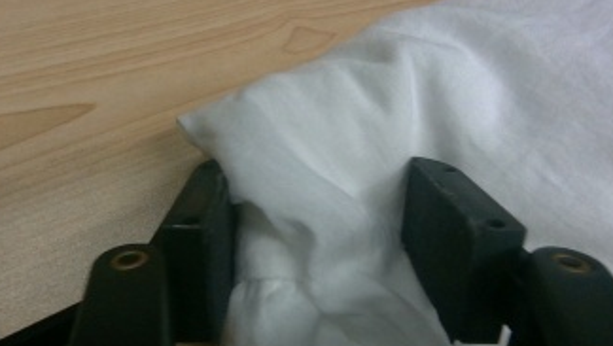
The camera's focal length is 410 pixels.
Relative to the camera, is the white cloth at <549, 93> farther off than the point at <453, 190>?
[A] Yes [B] No
A

Tell me which of the point at <307, 86> and the point at <335, 282> is more distant from the lens.
[A] the point at <335, 282> [B] the point at <307, 86>
B

which one is more distant the point at <231, 231> or the point at <339, 50>
[A] the point at <231, 231> [B] the point at <339, 50>
B

How far does the point at <38, 138> lie from the point of view of this shot?
[A] 21.0 centimeters [B] 10.8 centimeters
B

Checking: how far is the point at <294, 335> from my camera right now?
[A] 5.6 centimeters [B] 3.8 centimeters [C] 8.4 centimeters [D] 12.4 centimeters
C

